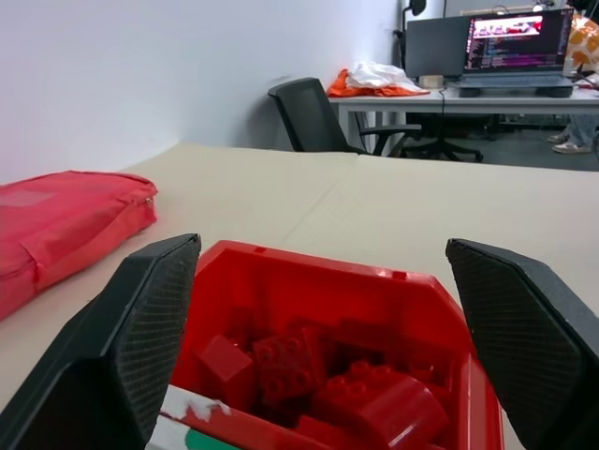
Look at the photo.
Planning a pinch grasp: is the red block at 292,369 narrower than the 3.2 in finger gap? Yes
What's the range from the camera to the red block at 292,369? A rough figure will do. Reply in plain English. That's 8 in.
